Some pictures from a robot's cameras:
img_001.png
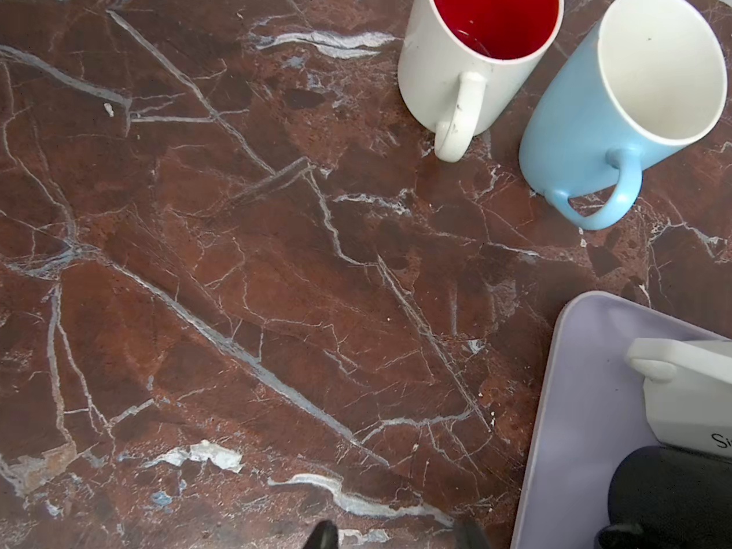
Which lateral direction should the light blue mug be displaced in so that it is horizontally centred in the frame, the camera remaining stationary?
left
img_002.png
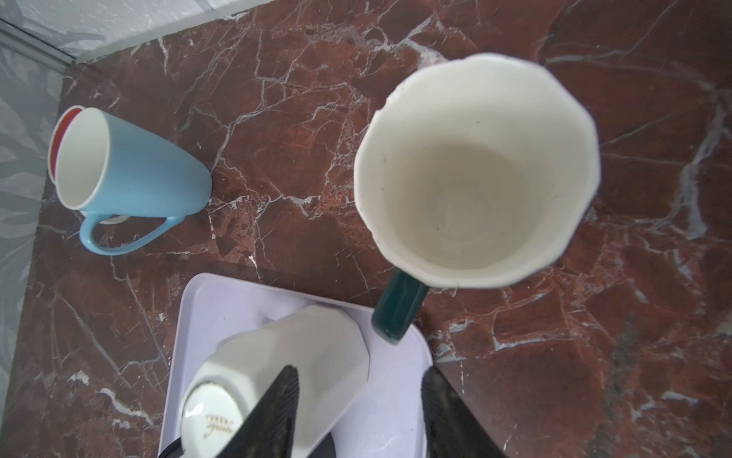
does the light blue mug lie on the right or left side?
left
